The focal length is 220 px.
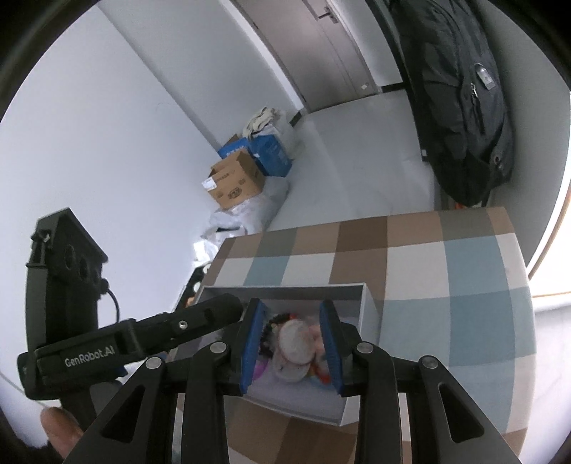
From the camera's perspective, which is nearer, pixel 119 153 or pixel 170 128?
pixel 119 153

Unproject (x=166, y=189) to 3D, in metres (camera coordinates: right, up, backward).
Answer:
(-0.646, 0.301, -0.976)

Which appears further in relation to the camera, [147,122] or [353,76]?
[353,76]

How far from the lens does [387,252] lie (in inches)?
8.74

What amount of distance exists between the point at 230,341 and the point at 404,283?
0.562ft

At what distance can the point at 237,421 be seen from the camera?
0.172 meters

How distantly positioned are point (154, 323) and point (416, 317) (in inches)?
7.64

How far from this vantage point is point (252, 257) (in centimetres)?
33.1

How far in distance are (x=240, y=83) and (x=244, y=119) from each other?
0.367 metres

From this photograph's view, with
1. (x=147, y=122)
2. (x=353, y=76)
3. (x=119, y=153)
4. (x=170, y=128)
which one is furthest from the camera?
(x=353, y=76)

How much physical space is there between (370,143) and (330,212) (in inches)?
24.17

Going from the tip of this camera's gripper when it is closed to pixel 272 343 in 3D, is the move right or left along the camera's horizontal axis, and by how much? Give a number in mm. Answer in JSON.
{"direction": "left", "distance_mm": 20}

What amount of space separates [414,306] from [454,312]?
0.039 m

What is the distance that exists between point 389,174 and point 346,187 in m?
0.227

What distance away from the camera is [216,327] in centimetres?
12.0

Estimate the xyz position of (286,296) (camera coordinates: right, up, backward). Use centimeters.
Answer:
(-0.4, -4.3, -19.5)

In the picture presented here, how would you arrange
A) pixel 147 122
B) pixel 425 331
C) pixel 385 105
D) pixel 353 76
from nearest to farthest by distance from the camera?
pixel 425 331 < pixel 147 122 < pixel 385 105 < pixel 353 76

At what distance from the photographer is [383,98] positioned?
161.8cm

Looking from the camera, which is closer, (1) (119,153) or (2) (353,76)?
(1) (119,153)

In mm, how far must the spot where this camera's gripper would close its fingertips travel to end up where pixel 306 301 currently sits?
64

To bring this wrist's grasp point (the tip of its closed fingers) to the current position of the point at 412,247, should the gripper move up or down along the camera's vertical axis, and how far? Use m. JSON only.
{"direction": "up", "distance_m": 0.037}

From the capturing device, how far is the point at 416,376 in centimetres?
6.3

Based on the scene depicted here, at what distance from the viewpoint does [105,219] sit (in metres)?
0.716

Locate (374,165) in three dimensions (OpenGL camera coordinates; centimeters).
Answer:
(43.4, 43.0, -103.7)

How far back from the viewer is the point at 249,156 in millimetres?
1132

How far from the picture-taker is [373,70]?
1543 mm

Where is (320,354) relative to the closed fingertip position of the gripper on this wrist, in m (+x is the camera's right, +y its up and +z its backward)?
(0.024, -0.055, -0.045)
